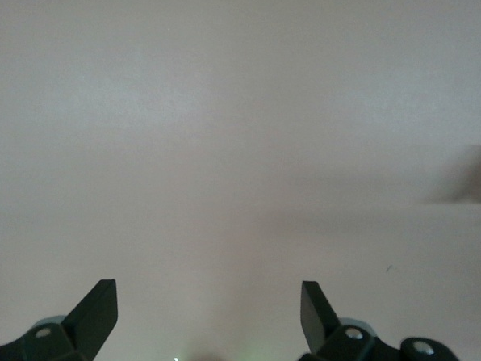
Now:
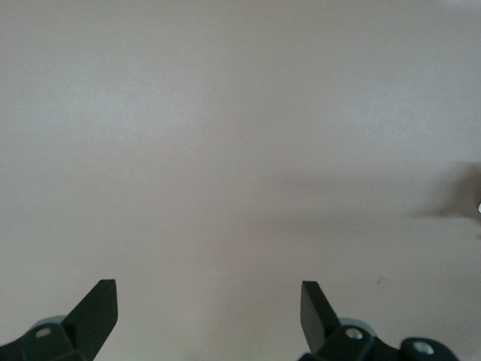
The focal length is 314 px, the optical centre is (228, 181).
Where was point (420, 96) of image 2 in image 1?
[430, 77]
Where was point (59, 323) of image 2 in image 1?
on the gripper
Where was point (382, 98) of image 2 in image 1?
[391, 80]
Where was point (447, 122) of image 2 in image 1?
[460, 103]
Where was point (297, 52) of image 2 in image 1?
[301, 34]
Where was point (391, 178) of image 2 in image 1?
[400, 163]
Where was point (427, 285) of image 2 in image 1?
[438, 273]
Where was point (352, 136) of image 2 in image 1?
[359, 119]
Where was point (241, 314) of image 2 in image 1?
[247, 302]
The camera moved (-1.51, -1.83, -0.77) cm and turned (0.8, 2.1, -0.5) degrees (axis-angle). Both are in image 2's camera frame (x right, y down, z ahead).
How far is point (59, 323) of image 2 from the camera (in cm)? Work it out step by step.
Match in image 1: it moves with the camera, so can't triangulate
Estimated depth ≈ 11.8 cm
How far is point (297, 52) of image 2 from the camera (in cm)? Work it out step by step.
Match in image 1: (301, 34)
Lens distortion: small
Corrected for the turn = (301, 34) rotated by (-0.8, -2.1, 0.5) degrees = (290, 41)
Disparity in y = 41 − 52 = -11 px
Pixels from centre = 41 − 181 = -140 px
Depth = (focal length × move down − pixels from centre × move ahead) ÷ disparity = (314 × (-1.83) − (-140) × (-0.77)) ÷ (-11) = (-574.62 − 107.8) ÷ (-11) = -682.42 ÷ (-11) = 62.0 cm
